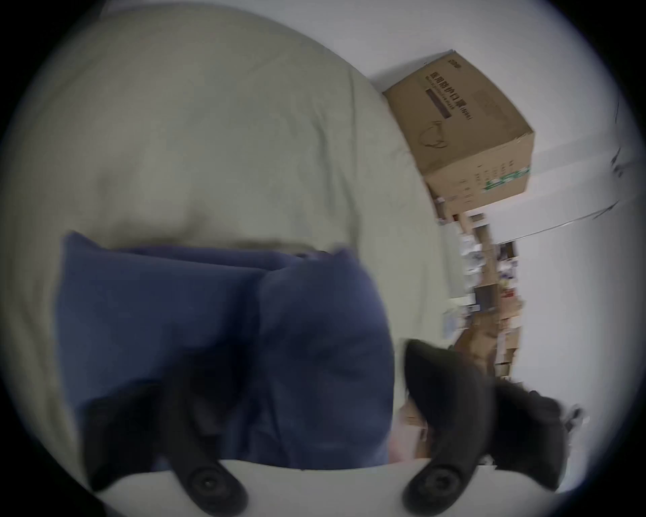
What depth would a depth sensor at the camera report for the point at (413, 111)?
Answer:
approx. 59.3 cm
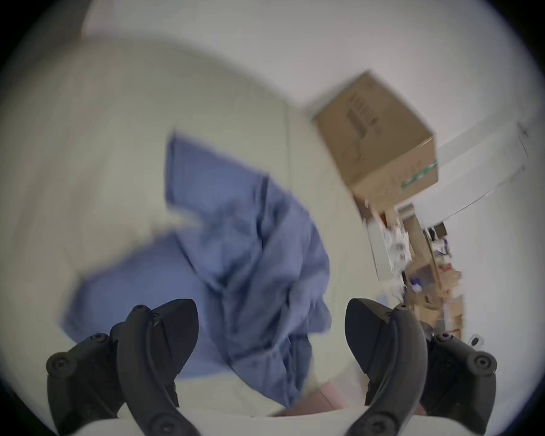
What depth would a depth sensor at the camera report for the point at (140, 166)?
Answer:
approx. 20.6 cm
